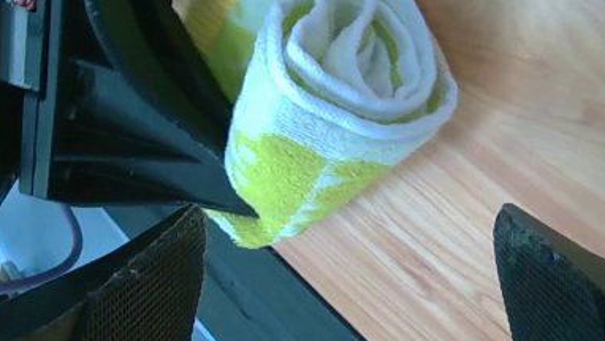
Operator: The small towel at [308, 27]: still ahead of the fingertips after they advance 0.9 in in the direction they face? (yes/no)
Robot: Yes.
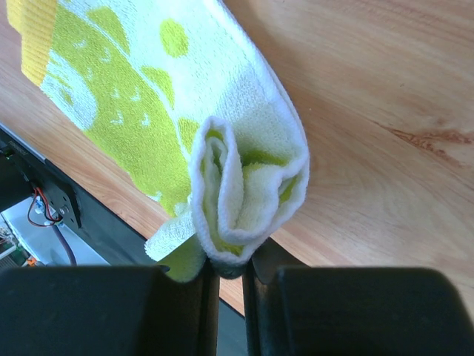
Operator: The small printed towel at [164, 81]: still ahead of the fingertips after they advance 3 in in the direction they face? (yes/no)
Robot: No.
